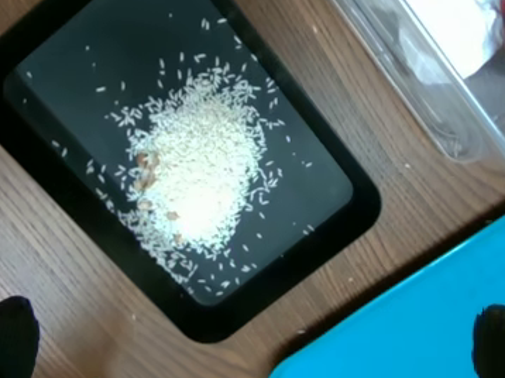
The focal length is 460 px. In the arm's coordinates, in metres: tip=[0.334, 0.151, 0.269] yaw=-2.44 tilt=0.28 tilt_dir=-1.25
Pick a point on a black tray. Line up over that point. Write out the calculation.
Black tray: at (117, 24)
Going straight down, the gripper lands at: (221, 137)
Gap right in the picture ≈ -0.077 m
Gap up in the picture ≈ 0.086 m
Picture right, in the arm's axes = (cos(yaw), sin(yaw)) = (cos(-2.44), sin(-2.44)) = (-0.764, -0.645)
Picture up, in the arm's axes = (-sin(yaw), cos(yaw)) = (0.645, -0.764)
Move = gap right × picture right + gap up × picture up = -0.077 × (-0.764, -0.645) + 0.086 × (0.645, -0.764) = (0.114, -0.016) m
Goal = tip + move = (0.334, 0.151) + (0.114, -0.016) = (0.448, 0.135) m
Length of the move = √(0.114² + (-0.016)²) = 0.115 m
Already lined up (within 0.02 m)? 0.115 ≥ 0.02, so no
